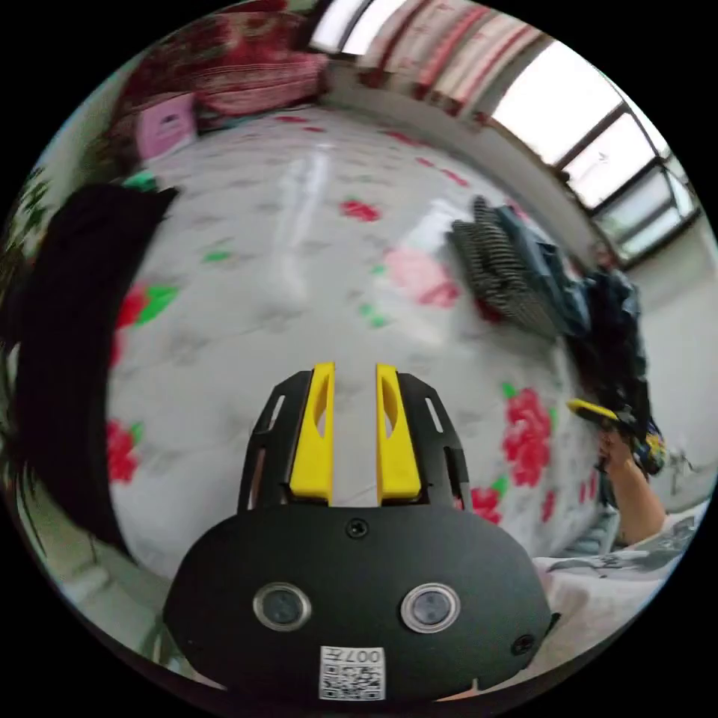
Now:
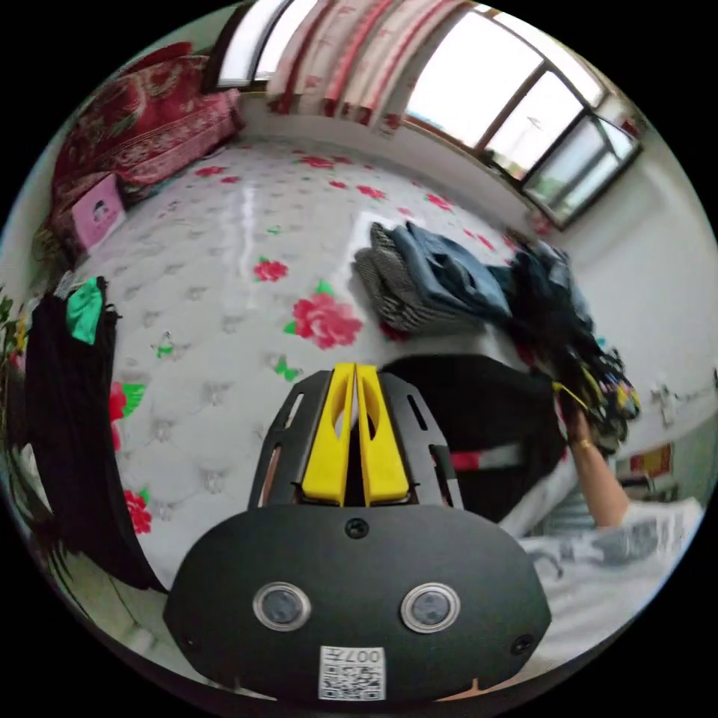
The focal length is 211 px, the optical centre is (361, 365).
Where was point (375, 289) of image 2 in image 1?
[474, 262]
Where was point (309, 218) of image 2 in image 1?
[400, 179]
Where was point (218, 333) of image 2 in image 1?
[290, 252]
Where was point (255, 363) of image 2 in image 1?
[333, 297]
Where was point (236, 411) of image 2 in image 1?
[295, 350]
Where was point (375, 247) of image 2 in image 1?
[478, 220]
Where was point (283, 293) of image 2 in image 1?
[375, 235]
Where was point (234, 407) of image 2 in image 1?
[293, 344]
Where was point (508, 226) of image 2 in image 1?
[572, 252]
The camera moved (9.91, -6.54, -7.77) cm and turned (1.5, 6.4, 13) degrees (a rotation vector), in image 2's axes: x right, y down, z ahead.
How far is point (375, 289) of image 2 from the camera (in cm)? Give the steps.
Match in image 1: (474, 262)
Lens distortion: too large to triangulate
Estimated depth ≈ 45.6 cm
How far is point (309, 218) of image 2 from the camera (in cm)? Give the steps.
Match in image 1: (400, 179)
Lens distortion: too large to triangulate
Estimated depth ≈ 54.7 cm
